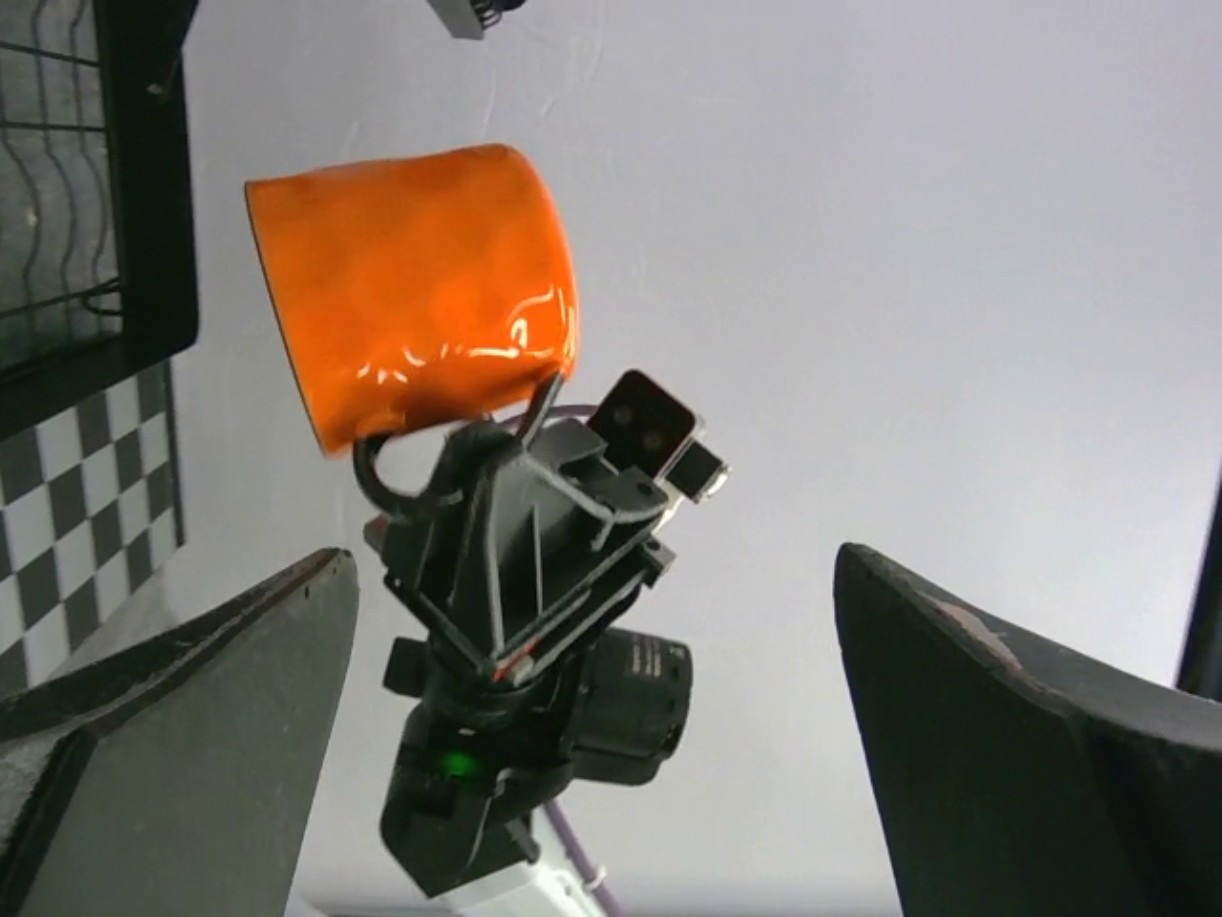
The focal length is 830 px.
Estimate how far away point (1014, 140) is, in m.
0.682
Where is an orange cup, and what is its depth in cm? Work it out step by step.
Location: (417, 256)
Endpoints: (280, 321), (566, 247)
Size in the image = √((566 - 280)² + (321 - 247)²) = 295 px
Physical size ≈ 8.5 cm
Distance = focal length × physical size / size in the image = 830 × 8.5 / 295 = 23.9 cm
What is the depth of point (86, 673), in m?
0.090
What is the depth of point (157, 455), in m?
0.563
